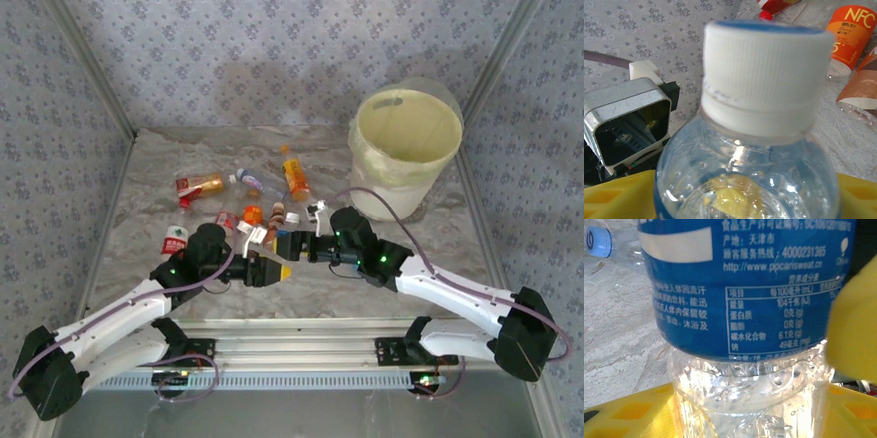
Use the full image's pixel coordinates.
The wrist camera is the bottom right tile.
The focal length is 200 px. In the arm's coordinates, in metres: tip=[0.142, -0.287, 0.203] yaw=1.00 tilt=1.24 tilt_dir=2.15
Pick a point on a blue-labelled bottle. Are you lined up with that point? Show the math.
Blue-labelled bottle: at (749, 273)
Going straight down, the gripper lands at: (602, 421)
Offset right in the image: about -0.045 m, after correcting for the viewing angle (in raw pixels, the point is right of the landing spot)
Offset up in the image: about 0.018 m
Image right, in the arm's axes = (cos(yaw), sin(yaw)) = (cos(1.00), sin(1.00)) = (0.540, 0.841)
Image up, in the arm's axes = (-sin(yaw), cos(yaw)) = (-0.841, 0.540)
Move = offset right * image right + offset up * image up = -0.045 * (0.540, 0.841) + 0.018 * (-0.841, 0.540) = (-0.039, -0.028) m
Target = tip + move = (0.142, -0.287) + (-0.039, -0.028) = (0.103, -0.315) m
Distance to move = sqrt((-0.039)^2 + (-0.028)^2) = 0.048 m
Lined up (within 0.02 m)? 0.048 >= 0.02, so no
